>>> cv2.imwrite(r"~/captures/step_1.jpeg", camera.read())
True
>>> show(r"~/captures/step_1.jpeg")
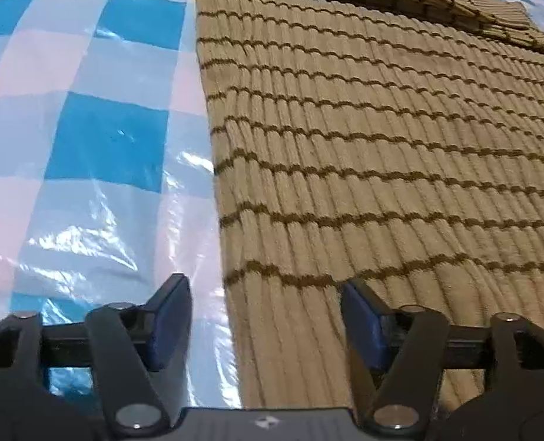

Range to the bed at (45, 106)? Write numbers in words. Twenty centimetres
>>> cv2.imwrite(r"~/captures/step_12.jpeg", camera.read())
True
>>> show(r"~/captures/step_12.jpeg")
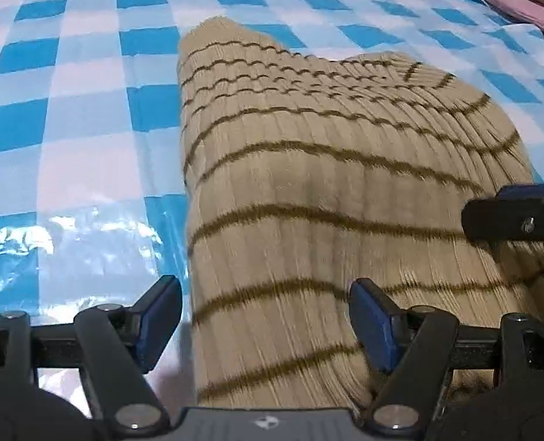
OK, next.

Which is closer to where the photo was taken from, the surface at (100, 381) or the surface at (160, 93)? The surface at (100, 381)
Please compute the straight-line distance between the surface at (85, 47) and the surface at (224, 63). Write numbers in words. Seventeen centimetres
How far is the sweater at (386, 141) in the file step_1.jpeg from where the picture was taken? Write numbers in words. Twenty-three centimetres
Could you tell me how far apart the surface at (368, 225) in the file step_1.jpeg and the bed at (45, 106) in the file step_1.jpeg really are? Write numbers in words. Seventeen centimetres
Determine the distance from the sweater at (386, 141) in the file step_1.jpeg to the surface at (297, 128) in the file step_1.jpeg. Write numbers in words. Five centimetres
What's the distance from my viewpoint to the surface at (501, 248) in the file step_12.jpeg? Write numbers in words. Seventeen centimetres
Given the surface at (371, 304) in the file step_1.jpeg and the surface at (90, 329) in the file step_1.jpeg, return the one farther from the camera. The surface at (371, 304) in the file step_1.jpeg
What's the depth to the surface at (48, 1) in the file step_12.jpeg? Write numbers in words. Forty centimetres
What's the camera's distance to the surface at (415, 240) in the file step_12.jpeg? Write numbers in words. Seventeen centimetres
